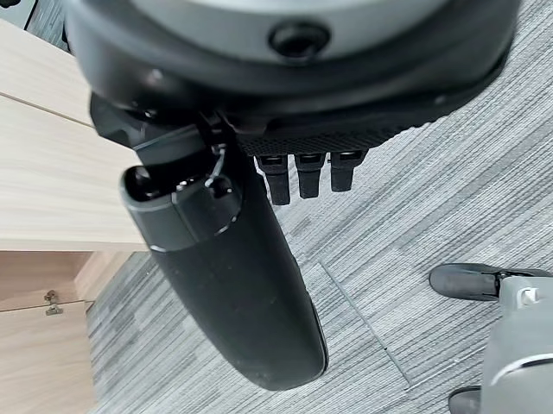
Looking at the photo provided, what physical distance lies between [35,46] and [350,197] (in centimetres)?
91.2

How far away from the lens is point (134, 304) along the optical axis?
1078 millimetres

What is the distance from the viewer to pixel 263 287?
0.248 ft

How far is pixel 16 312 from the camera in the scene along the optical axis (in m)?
0.924

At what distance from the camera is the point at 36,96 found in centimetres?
55.2

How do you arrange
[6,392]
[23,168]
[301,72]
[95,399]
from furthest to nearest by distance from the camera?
[95,399] > [6,392] > [23,168] > [301,72]

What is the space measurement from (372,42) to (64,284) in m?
1.404

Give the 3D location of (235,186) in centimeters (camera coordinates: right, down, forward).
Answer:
(-1.0, -0.7, 6.4)

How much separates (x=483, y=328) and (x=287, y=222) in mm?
463

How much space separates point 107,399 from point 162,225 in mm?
1366

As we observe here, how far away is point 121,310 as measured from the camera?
113.0 cm

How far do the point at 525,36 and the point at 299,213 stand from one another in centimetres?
57.6

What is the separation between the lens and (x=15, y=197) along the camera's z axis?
329mm

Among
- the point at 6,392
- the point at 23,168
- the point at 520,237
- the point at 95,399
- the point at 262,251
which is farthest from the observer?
the point at 95,399

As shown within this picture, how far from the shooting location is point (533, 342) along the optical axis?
151 millimetres

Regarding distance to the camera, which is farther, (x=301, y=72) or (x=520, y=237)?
(x=520, y=237)

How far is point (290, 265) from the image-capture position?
0.276 ft

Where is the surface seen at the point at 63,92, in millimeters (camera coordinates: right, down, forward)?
(-508, -297, 630)

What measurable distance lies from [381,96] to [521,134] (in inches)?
24.72

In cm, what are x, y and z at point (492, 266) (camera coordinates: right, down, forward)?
(40.6, 9.4, 48.7)

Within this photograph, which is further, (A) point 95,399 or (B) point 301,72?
(A) point 95,399

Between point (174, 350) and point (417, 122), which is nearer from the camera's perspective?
point (417, 122)

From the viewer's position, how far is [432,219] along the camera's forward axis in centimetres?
54.2
